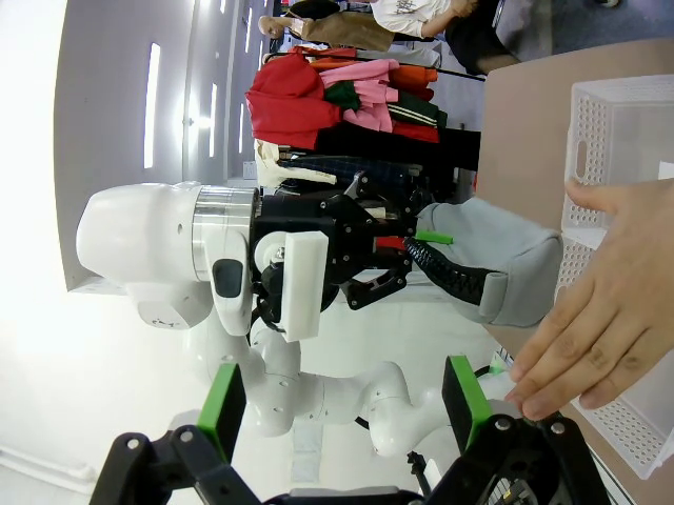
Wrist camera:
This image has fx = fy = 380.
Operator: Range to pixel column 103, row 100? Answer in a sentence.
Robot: Pixel column 103, row 100 is at a depth of 188.2 cm.
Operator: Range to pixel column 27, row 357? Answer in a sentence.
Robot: Pixel column 27, row 357 is at a depth of 175.3 cm.
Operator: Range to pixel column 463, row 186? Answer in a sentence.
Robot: Pixel column 463, row 186 is at a depth of 288.1 cm.
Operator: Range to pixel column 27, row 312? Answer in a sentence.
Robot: Pixel column 27, row 312 is at a depth of 168.1 cm.
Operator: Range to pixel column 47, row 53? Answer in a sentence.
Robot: Pixel column 47, row 53 is at a depth of 131.8 cm.
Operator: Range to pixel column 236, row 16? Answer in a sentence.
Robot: Pixel column 236, row 16 is at a depth of 460.1 cm.
